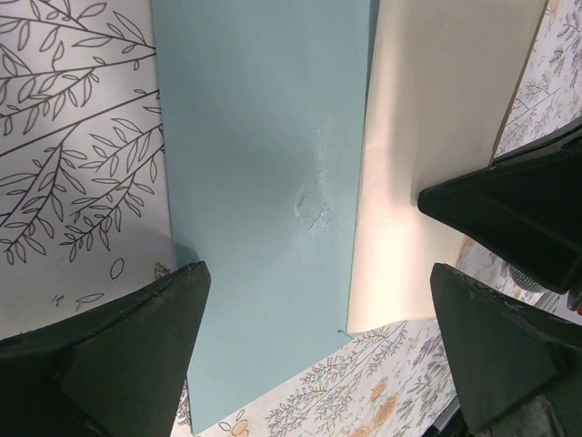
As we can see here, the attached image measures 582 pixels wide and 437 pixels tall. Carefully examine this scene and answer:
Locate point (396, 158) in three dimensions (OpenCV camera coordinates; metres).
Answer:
(0.053, -0.030, 0.194)

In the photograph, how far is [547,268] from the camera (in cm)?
16.8

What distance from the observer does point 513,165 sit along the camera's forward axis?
16.3 centimetres

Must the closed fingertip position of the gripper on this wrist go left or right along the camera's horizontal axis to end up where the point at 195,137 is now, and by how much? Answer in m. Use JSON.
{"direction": "left", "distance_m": 0.042}

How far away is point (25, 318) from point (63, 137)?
5.6cm

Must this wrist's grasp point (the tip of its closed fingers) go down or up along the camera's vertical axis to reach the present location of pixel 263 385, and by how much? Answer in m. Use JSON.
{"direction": "down", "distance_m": 0.067}

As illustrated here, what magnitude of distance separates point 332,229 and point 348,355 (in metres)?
0.10

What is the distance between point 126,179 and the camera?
0.13 m

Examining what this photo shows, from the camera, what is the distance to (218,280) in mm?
164

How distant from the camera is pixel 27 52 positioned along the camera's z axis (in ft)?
0.33

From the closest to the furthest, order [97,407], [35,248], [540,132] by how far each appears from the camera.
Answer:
[97,407], [35,248], [540,132]

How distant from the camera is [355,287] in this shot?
0.23 metres

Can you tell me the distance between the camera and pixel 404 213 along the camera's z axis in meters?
0.21

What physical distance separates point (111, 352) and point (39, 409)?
0.02 meters

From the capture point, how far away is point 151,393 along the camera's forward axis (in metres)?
0.10

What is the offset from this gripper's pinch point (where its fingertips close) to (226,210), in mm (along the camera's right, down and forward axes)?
(-34, -23, 6)

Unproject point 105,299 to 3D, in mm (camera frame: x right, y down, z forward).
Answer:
(-62, 28, 136)

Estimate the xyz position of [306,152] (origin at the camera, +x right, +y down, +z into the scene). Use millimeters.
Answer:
(7, -29, 170)

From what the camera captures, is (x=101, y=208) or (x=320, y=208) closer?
(x=101, y=208)

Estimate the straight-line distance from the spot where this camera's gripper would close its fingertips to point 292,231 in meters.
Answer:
0.04

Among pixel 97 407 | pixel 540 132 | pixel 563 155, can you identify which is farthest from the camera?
pixel 540 132

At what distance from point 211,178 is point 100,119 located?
0.04m

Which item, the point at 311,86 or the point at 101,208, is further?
the point at 311,86

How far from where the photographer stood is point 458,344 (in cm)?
11.5

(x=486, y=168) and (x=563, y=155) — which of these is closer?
(x=563, y=155)

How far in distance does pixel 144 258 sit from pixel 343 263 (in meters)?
0.11

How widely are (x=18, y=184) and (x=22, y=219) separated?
1.0 cm
